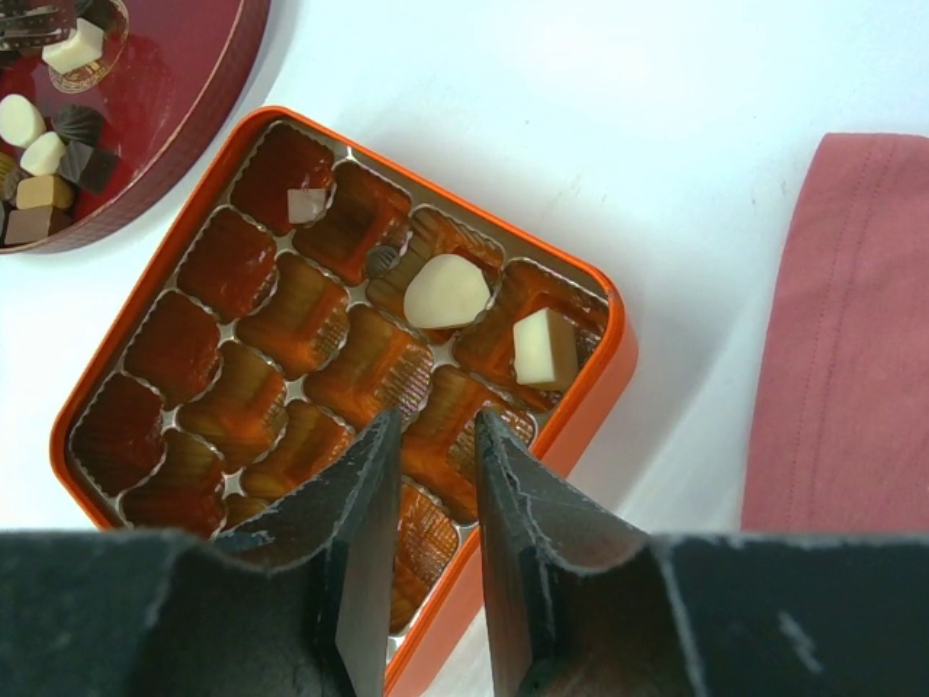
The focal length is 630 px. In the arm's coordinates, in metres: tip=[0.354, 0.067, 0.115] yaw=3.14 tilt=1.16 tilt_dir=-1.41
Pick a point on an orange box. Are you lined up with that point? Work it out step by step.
Orange box: at (302, 352)
Going straight down, the gripper lands at: (535, 454)
Gap right in the image ≈ -0.098 m
Gap up in the image ≈ 0.046 m
Image right, in the arm's axes = (cos(yaw), sin(yaw)) = (cos(3.14), sin(3.14)) = (-1.000, 0.002)
Image up, in the arm's axes = (-sin(yaw), cos(yaw)) = (-0.002, -1.000)
Move = gap right × image right + gap up × image up = -0.098 × (-1.000, 0.002) + 0.046 × (-0.002, -1.000) = (0.098, -0.046) m
Target = tip + move = (0.354, 0.067) + (0.098, -0.046) = (0.452, 0.021) m
Length of the move = √(0.098² + (-0.046)²) = 0.108 m
Lined up (within 0.02 m)? 0.108 ≥ 0.02, so no
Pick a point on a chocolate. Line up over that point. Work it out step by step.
Chocolate: at (89, 163)
Going straight down, the gripper lands at: (535, 454)
Gap right in the image ≈ -0.248 m
Gap up in the image ≈ 0.171 m
Image right, in the arm's axes = (cos(yaw), sin(yaw)) = (cos(3.14), sin(3.14)) = (-1.000, 0.002)
Image up, in the arm's axes = (-sin(yaw), cos(yaw)) = (-0.002, -1.000)
Move = gap right × image right + gap up × image up = -0.248 × (-1.000, 0.002) + 0.171 × (-0.002, -1.000) = (0.248, -0.171) m
Target = tip + move = (0.354, 0.067) + (0.248, -0.171) = (0.602, -0.104) m
Length of the move = √(0.248² + (-0.171)²) = 0.301 m
Lined up already (within 0.02 m)? 0.301 ≥ 0.02, so no
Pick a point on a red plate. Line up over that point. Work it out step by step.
Red plate: at (161, 86)
Going straight down, the gripper lands at: (535, 454)
Gap right in the image ≈ -0.215 m
Gap up in the image ≈ 0.223 m
Image right, in the arm's axes = (cos(yaw), sin(yaw)) = (cos(3.14), sin(3.14)) = (-1.000, 0.002)
Image up, in the arm's axes = (-sin(yaw), cos(yaw)) = (-0.002, -1.000)
Move = gap right × image right + gap up × image up = -0.215 × (-1.000, 0.002) + 0.223 × (-0.002, -1.000) = (0.215, -0.223) m
Target = tip + move = (0.354, 0.067) + (0.215, -0.223) = (0.569, -0.156) m
Length of the move = √(0.215² + (-0.223)²) = 0.310 m
Lined up already (within 0.02 m)? 0.310 ≥ 0.02, so no
